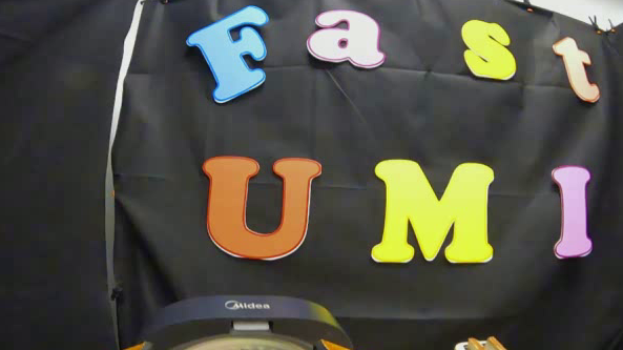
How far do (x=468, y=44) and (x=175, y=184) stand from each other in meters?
0.96

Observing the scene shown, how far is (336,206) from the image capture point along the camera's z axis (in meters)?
0.83

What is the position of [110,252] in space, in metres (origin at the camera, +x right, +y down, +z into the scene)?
(-0.565, 0.248, 0.806)

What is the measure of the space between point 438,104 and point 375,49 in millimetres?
243

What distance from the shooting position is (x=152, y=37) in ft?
3.03

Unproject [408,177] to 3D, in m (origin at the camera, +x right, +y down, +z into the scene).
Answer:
(0.248, 0.003, 0.833)

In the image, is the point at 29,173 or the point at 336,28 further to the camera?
the point at 336,28

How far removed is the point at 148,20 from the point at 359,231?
1.01 meters

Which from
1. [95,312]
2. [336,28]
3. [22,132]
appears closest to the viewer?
[22,132]

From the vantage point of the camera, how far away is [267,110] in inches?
35.10

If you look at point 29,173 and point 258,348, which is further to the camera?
point 29,173

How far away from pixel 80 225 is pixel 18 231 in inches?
7.23

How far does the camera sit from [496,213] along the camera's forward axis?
78.9 centimetres

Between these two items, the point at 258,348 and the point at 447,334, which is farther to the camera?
the point at 447,334

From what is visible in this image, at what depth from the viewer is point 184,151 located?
86.4 cm

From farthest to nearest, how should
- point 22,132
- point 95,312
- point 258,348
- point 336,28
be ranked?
1. point 336,28
2. point 95,312
3. point 22,132
4. point 258,348

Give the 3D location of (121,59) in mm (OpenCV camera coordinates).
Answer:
(-565, -426, 863)

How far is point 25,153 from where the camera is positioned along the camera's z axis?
58.7 cm

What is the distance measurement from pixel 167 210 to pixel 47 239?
1.103 feet

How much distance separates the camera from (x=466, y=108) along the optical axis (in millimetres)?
836

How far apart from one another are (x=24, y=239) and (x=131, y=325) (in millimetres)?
434

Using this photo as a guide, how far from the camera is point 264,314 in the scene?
22.7 cm

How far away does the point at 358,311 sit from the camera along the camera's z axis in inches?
30.58
